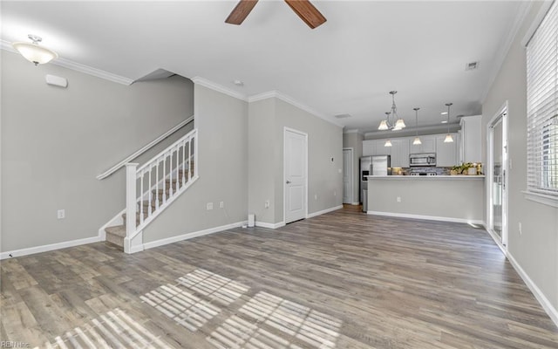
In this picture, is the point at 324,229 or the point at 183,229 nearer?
the point at 183,229

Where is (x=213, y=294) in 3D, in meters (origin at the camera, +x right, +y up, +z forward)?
(-0.57, -1.04, 2.14)

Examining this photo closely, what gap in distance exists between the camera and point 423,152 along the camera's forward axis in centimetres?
802

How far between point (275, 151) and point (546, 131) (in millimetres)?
3628

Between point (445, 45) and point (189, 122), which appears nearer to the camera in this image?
point (445, 45)

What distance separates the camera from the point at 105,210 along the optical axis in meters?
3.94

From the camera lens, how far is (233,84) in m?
4.38

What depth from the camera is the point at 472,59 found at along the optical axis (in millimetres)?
3422

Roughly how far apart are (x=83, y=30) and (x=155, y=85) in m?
1.89

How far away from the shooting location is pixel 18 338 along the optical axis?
5.16ft

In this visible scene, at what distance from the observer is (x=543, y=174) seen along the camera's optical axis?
2000 millimetres

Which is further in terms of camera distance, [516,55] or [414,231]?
[414,231]

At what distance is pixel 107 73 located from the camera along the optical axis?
3.88 metres

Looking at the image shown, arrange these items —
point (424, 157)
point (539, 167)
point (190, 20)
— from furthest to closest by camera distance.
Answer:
point (424, 157) > point (190, 20) > point (539, 167)

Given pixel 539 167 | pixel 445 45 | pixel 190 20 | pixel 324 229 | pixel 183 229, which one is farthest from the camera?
pixel 324 229

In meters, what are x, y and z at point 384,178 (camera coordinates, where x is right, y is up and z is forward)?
(2.69, -0.10, 6.33)

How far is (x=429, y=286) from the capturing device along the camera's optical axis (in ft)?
7.48

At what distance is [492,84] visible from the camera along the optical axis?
13.2 feet

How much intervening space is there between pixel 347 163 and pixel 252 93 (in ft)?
16.5

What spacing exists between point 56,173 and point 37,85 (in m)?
1.18

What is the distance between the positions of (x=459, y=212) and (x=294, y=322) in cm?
535

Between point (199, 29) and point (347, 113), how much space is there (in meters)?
4.59

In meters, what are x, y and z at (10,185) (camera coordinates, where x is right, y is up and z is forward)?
(-3.32, -0.13, 3.06)
